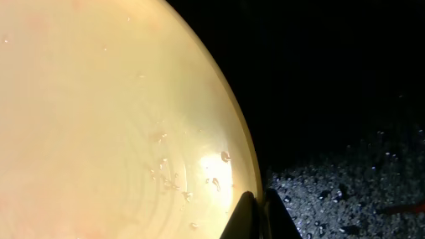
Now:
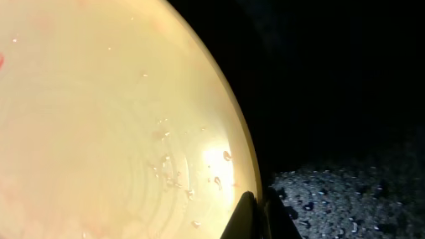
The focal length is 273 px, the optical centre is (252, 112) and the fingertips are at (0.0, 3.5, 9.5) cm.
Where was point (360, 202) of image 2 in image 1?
[322, 207]
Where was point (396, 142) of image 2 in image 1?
[352, 146]
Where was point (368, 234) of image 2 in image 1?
[334, 237]
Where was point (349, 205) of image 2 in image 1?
[313, 211]
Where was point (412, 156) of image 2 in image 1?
[365, 159]
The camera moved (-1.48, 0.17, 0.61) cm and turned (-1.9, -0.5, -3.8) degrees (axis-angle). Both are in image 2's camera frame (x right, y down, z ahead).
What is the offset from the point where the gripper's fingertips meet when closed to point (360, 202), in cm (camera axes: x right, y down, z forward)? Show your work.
Match in image 1: (322, 207)
Lens distortion: small
With the camera's turn undone = (322, 207) rotated by (1.9, 0.5, 3.8) degrees = (318, 202)
Parallax in x = 318 - 360 = -42 px
Pixels from centre = 318 - 252 = 66 px
Depth = (focal length * move right - pixels from centre * move ahead) / parallax = (273 * (-1.48) - 66 * 0.61) / (-42) = (-404.04 - 40.26) / (-42) = -444.3 / (-42) = 10.6 cm
Right of the camera = (x - centre x) * depth / focal length = (360 - 252) * 10.6 / 273 = 4.2 cm
Down from the camera = (y - centre y) * depth / focal length = (202 - 112) * 10.6 / 273 = 3.5 cm
Offset = (right, down, depth) - fingertips = (4.2, 3.5, 10.6) - (0.0, 3.5, 9.5) = (4.2, 0.0, 1.1) cm
Between the fingers? maybe
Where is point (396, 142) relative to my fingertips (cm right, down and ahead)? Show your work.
Match in image 1: (352, 146)
Lens distortion: small
With the camera's turn undone = (352, 146) rotated by (1.9, 0.5, 3.8) degrees = (352, 144)
Parallax in x = 352 - 396 = -44 px
Pixels from centre = 352 - 252 = 100 px
Depth = (focal length * move right - pixels from centre * move ahead) / parallax = (273 * (-1.48) - 100 * 0.61) / (-44) = (-404.04 - 61) / (-44) = -465.04 / (-44) = 10.6 cm
Right of the camera = (x - centre x) * depth / focal length = (396 - 252) * 10.6 / 273 = 5.6 cm
Down from the camera = (y - centre y) * depth / focal length = (142 - 112) * 10.6 / 273 = 1.2 cm
Offset = (right, down, depth) - fingertips = (5.6, 1.2, 10.6) - (0.0, 3.5, 9.5) = (5.6, -2.3, 1.1) cm
Between the fingers? no
